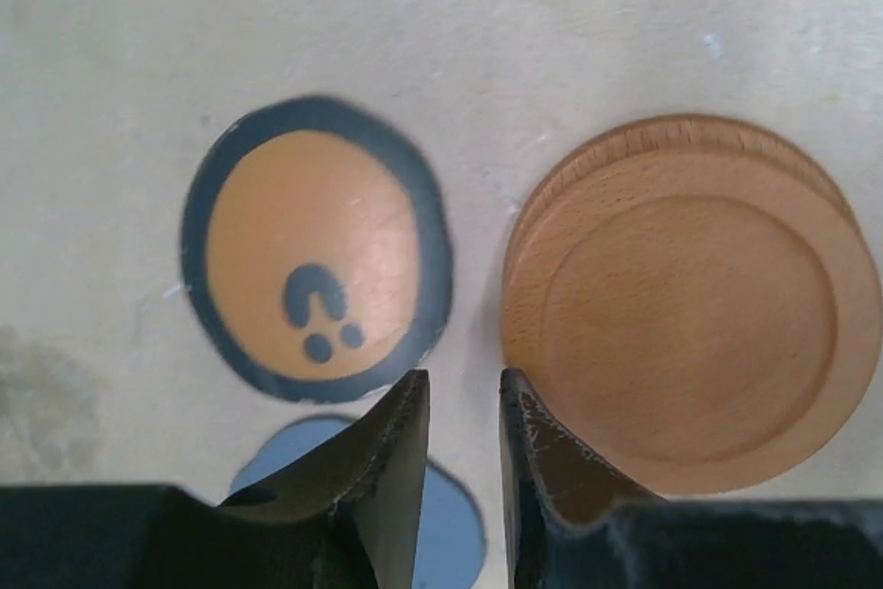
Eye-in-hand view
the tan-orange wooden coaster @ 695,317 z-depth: 0.146 m
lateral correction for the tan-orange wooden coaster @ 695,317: right
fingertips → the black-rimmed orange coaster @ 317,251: 0.060 m
